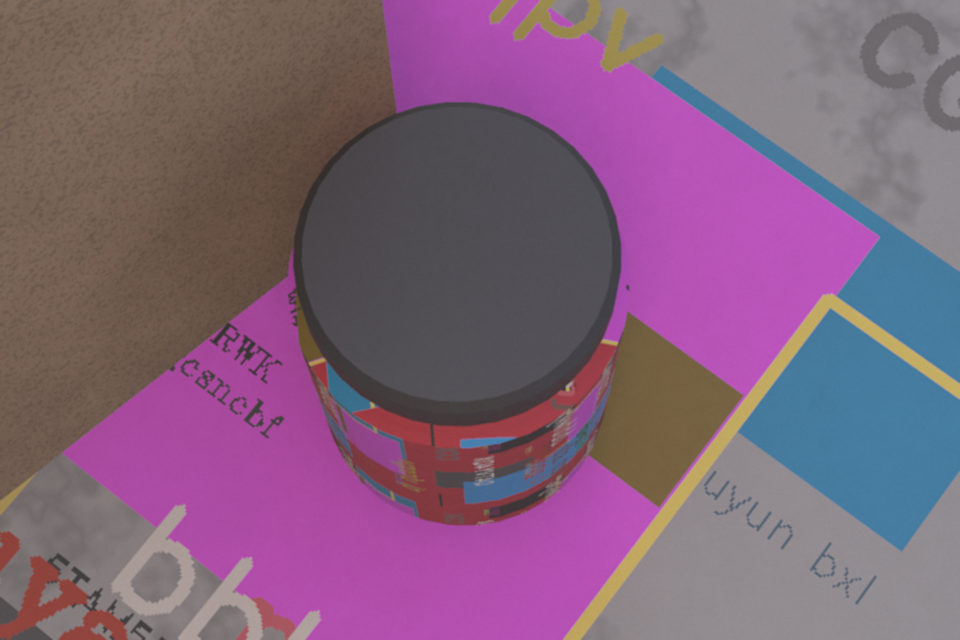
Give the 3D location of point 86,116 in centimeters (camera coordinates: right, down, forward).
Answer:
(-7.3, -3.8, 35.5)

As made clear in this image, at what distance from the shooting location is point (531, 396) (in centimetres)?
38.0

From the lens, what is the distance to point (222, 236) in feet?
1.48

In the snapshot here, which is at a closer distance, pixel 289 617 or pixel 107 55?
pixel 107 55

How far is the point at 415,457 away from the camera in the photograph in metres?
0.41

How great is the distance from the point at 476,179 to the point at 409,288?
0.089 feet

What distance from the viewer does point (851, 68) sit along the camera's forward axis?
52.3cm

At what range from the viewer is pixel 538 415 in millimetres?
395

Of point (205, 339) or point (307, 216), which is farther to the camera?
point (205, 339)

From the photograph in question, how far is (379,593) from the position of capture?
483mm

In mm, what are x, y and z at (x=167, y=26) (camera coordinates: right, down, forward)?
(-57, -54, 349)

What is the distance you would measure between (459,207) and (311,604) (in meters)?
0.14

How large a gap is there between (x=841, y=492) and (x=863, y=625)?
34 millimetres

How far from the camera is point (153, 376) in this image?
1.627 ft

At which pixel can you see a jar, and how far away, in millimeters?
[460,309], 383 millimeters

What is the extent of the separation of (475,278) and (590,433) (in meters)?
0.08

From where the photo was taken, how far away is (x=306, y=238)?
388 millimetres

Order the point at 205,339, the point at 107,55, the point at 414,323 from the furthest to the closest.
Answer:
the point at 205,339
the point at 414,323
the point at 107,55
